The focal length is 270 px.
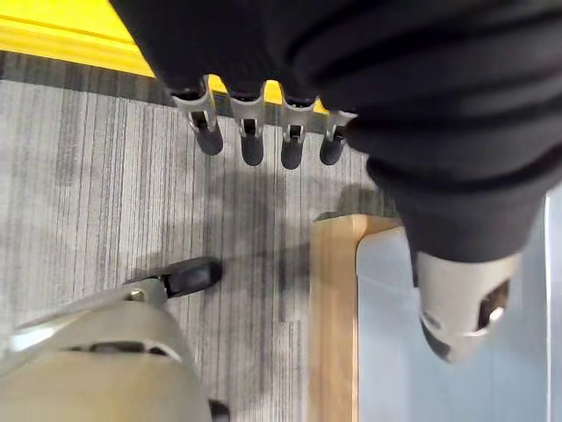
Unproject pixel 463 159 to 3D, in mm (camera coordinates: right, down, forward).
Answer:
(32, -12, 51)

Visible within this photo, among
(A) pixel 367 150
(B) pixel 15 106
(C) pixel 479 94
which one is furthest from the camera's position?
(B) pixel 15 106

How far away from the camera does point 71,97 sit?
535mm

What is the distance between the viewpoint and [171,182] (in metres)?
0.58

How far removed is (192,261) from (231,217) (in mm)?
123

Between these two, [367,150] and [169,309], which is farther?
[169,309]

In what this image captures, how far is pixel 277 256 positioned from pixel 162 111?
39.3 cm

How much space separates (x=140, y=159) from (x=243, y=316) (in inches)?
15.67

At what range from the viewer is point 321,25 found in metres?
0.05

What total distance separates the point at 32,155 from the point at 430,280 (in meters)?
0.71

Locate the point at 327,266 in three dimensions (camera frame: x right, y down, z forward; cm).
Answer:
(8.9, 8.9, 60.8)

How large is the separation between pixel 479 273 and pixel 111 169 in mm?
645

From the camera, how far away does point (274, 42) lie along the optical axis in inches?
2.40

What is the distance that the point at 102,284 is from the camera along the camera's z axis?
0.56 m

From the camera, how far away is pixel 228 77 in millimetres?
86

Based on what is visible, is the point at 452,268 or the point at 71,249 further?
the point at 71,249

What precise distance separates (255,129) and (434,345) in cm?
13.5

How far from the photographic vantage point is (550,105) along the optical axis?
1.76 inches

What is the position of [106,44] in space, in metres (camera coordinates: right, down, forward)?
(-0.221, -0.223, 0.337)

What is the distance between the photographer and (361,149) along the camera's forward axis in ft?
0.23

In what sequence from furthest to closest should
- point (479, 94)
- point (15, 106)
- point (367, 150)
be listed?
1. point (15, 106)
2. point (367, 150)
3. point (479, 94)

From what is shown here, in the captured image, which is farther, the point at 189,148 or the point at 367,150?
the point at 189,148

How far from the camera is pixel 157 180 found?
57.4cm
